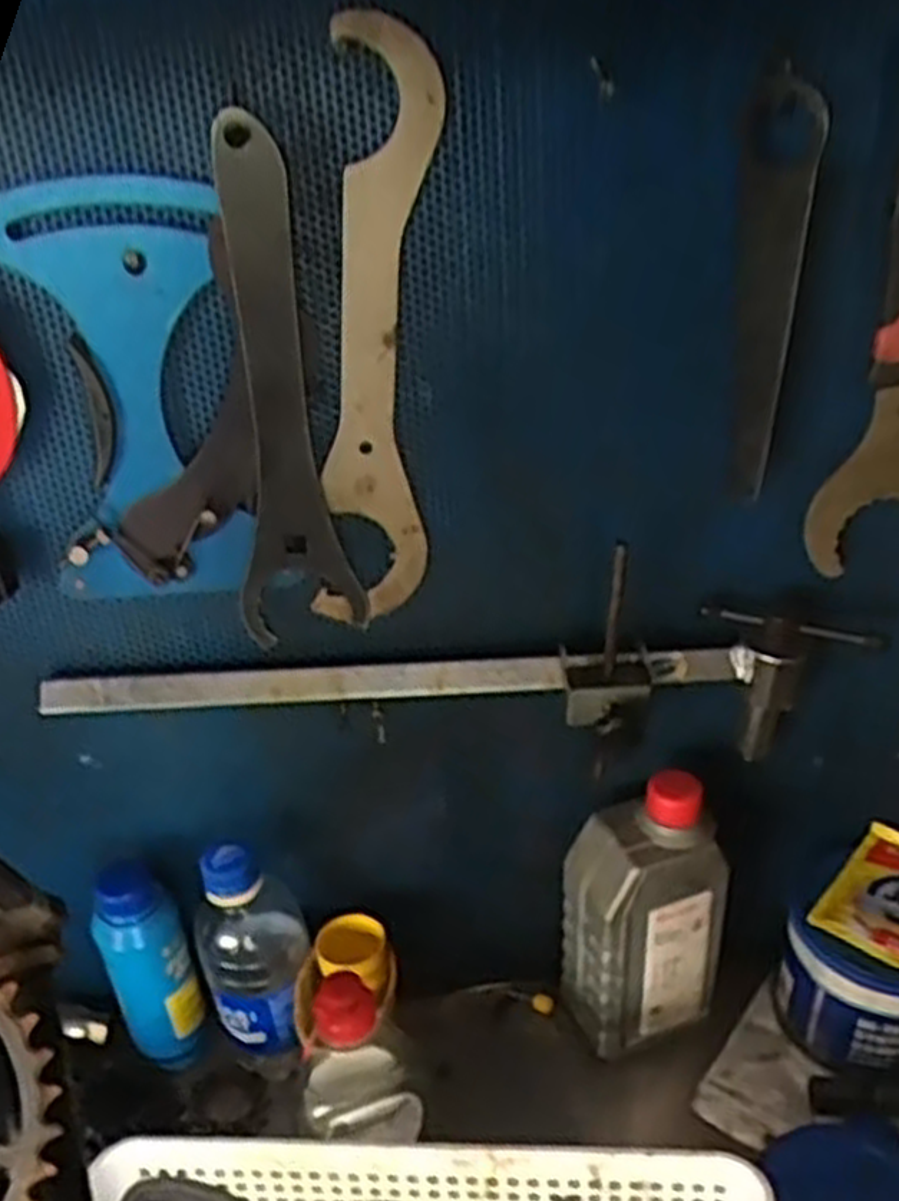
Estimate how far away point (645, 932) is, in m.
0.603
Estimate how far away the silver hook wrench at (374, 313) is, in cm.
50.6
